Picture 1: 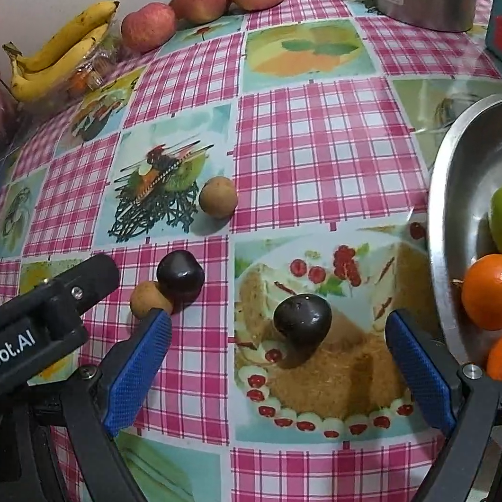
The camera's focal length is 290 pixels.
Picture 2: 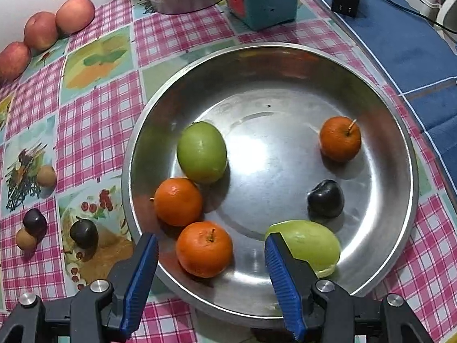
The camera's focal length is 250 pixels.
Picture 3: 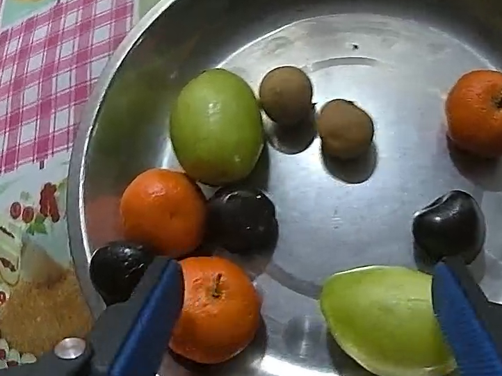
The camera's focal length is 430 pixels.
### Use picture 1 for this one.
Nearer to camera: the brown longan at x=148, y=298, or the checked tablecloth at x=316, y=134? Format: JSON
{"value": "brown longan"}

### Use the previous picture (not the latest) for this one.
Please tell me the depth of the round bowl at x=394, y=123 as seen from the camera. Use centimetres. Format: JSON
{"value_cm": 15.7}

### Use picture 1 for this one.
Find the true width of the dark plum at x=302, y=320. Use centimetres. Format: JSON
{"value_cm": 2.5}

